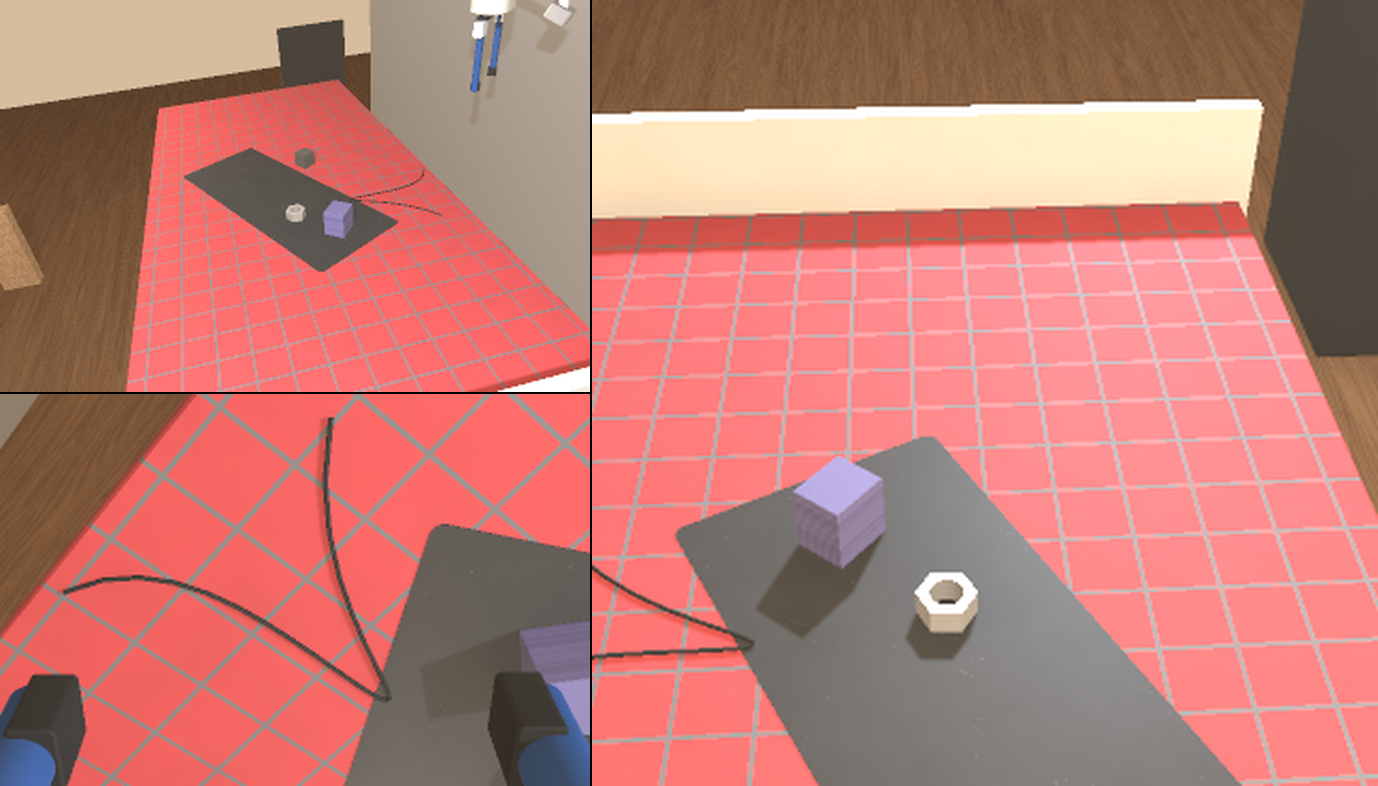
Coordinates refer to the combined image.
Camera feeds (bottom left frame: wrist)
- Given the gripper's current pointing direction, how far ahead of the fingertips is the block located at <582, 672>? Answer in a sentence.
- Along the tool axis, the block located at <582, 672> sits beyond the tool tip by 24.4 cm.
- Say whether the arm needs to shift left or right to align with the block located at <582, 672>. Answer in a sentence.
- Horizontally, the block located at <582, 672> is offset from the gripper to the right.
